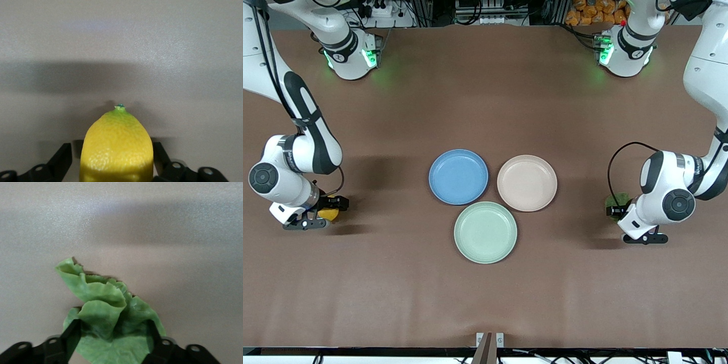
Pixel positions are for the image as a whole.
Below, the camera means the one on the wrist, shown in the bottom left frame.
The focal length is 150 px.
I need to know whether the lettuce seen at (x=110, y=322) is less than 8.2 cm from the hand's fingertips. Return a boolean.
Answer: true
